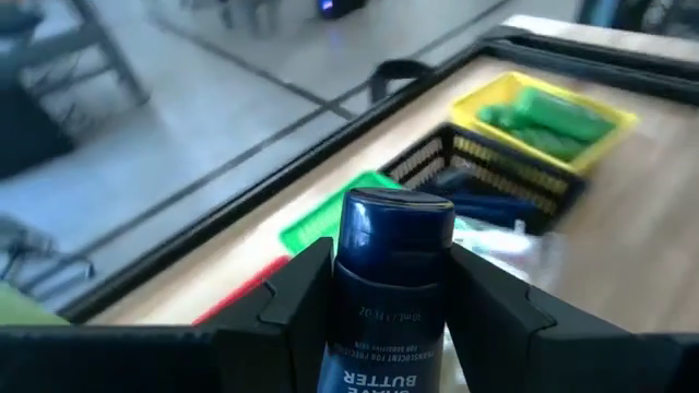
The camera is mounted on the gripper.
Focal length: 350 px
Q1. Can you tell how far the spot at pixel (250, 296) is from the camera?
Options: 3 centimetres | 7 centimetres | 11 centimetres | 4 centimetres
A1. 7 centimetres

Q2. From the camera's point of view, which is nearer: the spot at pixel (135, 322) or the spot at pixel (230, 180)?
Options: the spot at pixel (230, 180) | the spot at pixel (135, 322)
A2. the spot at pixel (135, 322)

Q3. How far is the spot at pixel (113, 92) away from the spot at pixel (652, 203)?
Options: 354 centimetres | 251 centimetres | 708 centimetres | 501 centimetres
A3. 354 centimetres

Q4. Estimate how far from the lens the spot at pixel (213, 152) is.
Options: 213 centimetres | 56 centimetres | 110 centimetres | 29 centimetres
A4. 213 centimetres

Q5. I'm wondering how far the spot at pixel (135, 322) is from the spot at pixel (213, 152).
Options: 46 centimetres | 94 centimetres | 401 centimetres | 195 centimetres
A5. 195 centimetres

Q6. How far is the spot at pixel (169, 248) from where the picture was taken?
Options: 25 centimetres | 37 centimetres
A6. 37 centimetres

